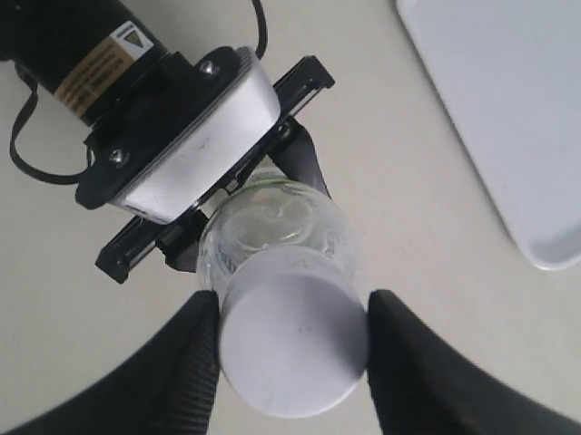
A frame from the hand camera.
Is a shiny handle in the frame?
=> No
